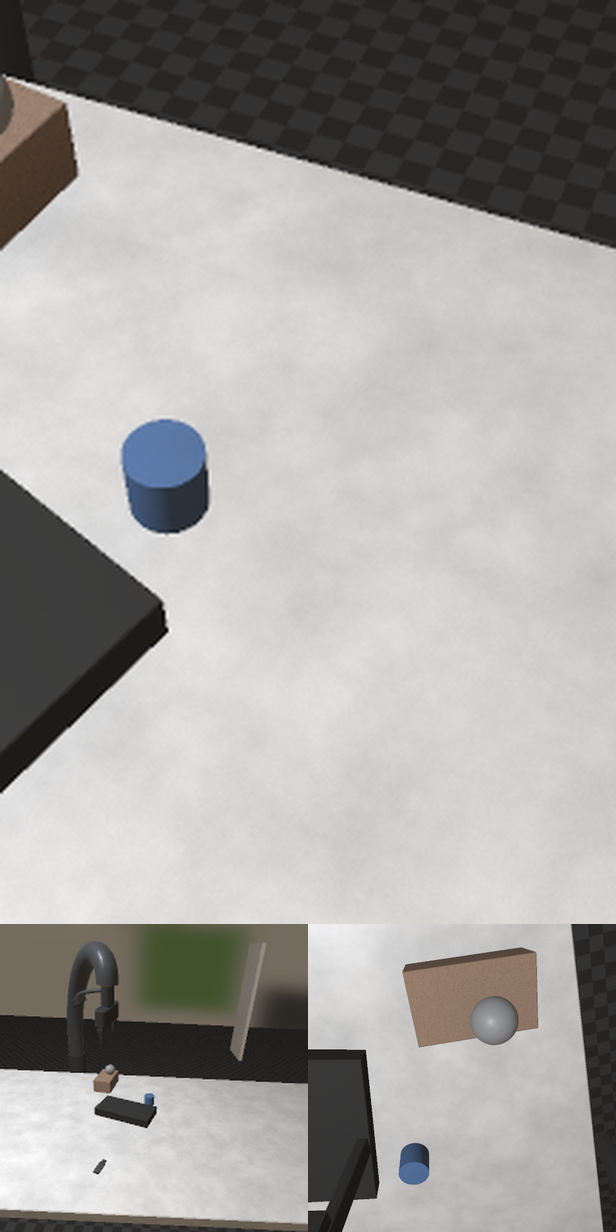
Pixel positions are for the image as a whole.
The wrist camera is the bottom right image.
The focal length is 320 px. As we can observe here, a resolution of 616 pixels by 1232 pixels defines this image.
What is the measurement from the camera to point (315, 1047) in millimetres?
354

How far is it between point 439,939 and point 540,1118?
255mm

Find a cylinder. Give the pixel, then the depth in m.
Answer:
(414, 1164), 0.393 m

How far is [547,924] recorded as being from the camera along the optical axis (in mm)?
321

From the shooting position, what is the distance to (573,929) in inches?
41.45

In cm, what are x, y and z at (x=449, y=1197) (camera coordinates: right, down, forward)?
(-1.8, 18.0, 47.7)

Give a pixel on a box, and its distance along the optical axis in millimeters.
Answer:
(464, 985), 288 millimeters

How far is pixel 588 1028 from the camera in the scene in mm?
1215

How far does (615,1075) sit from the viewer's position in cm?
132.5

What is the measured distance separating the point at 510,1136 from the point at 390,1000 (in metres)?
0.236

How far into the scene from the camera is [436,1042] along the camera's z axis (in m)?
0.310

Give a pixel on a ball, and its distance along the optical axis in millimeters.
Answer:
(494, 1020), 262 millimeters

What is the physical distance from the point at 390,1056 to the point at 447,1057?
0.065m

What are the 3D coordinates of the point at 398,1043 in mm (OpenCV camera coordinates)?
(-71, -39, 361)

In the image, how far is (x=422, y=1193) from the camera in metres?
0.467

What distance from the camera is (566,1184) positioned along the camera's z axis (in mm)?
490
